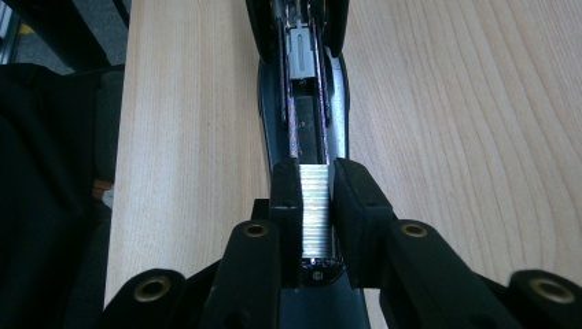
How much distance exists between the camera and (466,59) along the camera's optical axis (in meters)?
0.186

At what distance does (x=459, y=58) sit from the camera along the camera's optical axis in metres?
0.187

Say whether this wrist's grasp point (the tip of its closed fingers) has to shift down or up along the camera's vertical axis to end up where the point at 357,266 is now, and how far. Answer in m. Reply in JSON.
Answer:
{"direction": "down", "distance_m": 0.020}

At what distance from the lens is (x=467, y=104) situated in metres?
0.177

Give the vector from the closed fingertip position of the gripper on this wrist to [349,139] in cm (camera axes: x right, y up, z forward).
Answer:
(2.6, 2.1, 6.3)

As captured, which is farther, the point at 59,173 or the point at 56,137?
the point at 56,137

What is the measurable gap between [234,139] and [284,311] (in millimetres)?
99

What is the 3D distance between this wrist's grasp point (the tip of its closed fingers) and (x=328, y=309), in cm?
6.4

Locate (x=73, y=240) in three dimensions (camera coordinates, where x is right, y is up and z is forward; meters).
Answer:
(-0.156, -0.055, 0.212)

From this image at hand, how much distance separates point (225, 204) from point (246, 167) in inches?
0.95

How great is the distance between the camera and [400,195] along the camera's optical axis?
0.163m

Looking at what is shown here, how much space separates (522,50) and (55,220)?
1.068 feet

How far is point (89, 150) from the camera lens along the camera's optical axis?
0.868 ft

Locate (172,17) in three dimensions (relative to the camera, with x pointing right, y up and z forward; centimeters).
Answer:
(-8.5, 10.6, 21.4)

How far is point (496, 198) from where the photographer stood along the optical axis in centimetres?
15.9

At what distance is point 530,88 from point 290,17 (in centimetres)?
14.9

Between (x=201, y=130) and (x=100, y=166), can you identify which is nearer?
(x=201, y=130)

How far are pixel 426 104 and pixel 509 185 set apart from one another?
2.48 inches

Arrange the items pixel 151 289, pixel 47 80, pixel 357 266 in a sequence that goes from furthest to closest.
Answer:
1. pixel 47 80
2. pixel 357 266
3. pixel 151 289

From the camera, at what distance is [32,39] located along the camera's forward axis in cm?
104.0

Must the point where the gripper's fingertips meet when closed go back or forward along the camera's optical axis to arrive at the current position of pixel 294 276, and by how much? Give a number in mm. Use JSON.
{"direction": "back", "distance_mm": 33}

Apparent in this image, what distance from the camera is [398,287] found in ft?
0.210

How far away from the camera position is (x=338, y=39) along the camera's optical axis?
15.1 centimetres

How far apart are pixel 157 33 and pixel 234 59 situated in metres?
0.062

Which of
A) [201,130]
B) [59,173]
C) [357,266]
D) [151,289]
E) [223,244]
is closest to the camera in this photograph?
[151,289]

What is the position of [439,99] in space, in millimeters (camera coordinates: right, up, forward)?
(90, 39, 179)

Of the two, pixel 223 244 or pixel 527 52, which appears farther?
pixel 527 52
